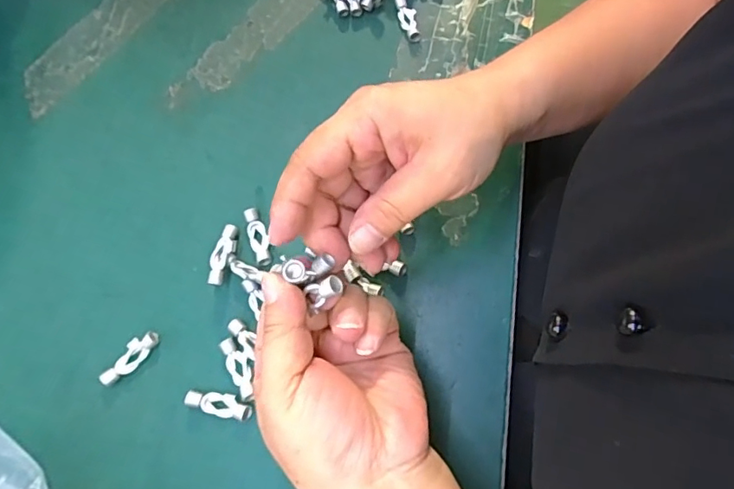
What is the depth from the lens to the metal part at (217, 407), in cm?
28.6
